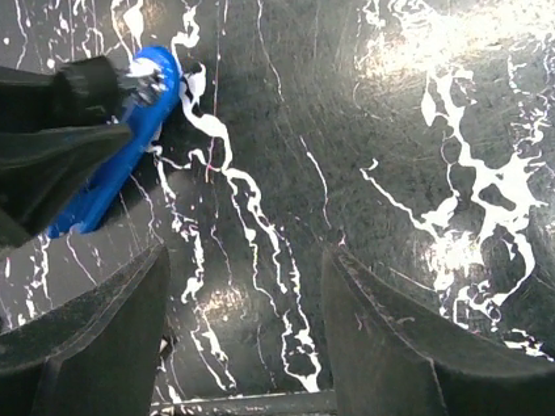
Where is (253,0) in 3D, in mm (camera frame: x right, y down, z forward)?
(-14, -119, 290)

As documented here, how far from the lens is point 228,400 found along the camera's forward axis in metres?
0.345

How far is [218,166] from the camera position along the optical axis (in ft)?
1.039

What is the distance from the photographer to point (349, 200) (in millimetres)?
288

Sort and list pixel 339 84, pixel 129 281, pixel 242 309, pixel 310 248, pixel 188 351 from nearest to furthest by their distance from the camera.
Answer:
1. pixel 129 281
2. pixel 339 84
3. pixel 310 248
4. pixel 242 309
5. pixel 188 351

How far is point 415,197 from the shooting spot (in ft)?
0.898

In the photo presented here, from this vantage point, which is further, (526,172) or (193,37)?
(193,37)

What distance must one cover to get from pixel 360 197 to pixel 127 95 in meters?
0.138

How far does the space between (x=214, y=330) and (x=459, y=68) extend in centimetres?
21.5

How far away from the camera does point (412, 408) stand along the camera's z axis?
0.229 feet

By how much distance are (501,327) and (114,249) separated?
0.250 m

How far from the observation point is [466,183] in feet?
0.861

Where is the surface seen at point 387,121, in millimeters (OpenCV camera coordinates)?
(58, -46, 272)

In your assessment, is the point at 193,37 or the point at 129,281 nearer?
the point at 129,281

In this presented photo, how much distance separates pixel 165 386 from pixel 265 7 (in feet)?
0.858

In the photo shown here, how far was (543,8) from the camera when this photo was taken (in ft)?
0.774

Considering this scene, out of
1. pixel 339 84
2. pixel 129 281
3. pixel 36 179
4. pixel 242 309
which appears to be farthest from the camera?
pixel 242 309

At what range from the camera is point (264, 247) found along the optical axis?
0.314 metres

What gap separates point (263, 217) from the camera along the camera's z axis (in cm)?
31.1

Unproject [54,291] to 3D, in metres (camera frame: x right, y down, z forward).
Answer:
(-0.174, 0.065, 0.393)

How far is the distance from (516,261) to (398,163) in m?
0.075

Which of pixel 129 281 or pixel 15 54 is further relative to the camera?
pixel 15 54

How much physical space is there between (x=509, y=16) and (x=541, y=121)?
2.02 inches
